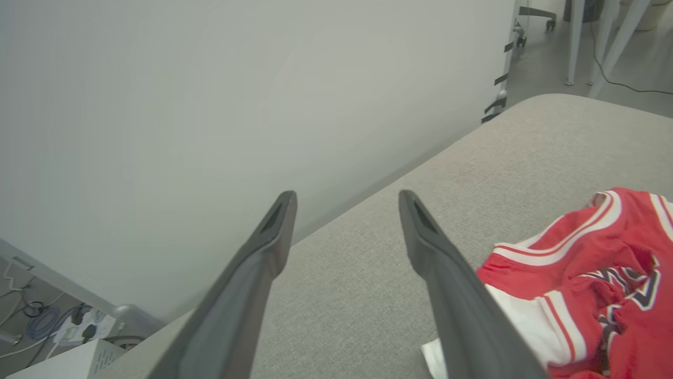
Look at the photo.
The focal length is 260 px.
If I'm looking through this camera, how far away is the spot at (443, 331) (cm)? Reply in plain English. The distance between the lens and the spot at (443, 331) is 6.5 cm.
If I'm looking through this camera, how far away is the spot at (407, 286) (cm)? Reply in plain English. The distance between the lens and the spot at (407, 286) is 29.9 cm.
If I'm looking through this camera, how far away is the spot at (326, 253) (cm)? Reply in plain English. The distance between the lens and the spot at (326, 253) is 37.0 cm.
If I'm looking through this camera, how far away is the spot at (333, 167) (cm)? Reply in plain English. The distance between the lens and the spot at (333, 167) is 62.4 cm.
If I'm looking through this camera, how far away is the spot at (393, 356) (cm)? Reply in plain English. The distance between the lens and the spot at (393, 356) is 24.7 cm.
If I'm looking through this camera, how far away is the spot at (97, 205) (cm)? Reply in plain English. The distance between the lens and the spot at (97, 205) is 41.5 cm.
